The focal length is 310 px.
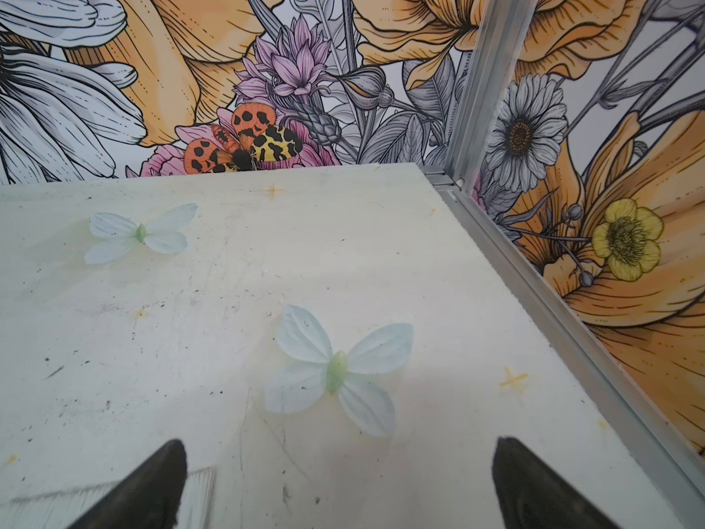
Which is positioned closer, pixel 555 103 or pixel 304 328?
pixel 304 328

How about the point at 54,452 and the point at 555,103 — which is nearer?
the point at 54,452

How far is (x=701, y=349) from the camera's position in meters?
0.237

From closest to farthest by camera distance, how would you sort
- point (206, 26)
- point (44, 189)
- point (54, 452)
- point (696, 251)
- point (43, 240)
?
point (54, 452), point (696, 251), point (43, 240), point (206, 26), point (44, 189)

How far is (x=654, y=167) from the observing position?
26.0cm

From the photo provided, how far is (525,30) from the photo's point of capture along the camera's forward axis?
0.370 metres

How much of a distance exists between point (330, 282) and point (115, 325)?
0.169 meters

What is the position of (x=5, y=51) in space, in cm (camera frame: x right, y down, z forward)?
(-33.7, -19.3, 30.0)

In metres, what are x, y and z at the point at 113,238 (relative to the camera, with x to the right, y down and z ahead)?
(-0.235, -0.024, 0.298)

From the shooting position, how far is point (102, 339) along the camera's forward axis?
0.219 meters

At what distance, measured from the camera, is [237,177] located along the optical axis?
39.5 centimetres

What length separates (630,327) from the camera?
28.4 cm

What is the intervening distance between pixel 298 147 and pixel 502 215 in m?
0.288

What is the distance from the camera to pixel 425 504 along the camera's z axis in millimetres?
163

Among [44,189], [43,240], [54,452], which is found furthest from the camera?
[44,189]

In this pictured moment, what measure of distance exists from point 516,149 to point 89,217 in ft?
1.608

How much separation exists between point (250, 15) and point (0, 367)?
1.173 feet

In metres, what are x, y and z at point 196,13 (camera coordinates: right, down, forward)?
(-0.158, -0.235, 0.319)

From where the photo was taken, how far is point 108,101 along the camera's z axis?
1.128 ft

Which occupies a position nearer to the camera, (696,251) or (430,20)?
(696,251)

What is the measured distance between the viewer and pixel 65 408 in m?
0.183

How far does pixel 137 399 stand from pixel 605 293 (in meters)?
0.395

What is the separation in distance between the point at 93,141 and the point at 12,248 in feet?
0.487
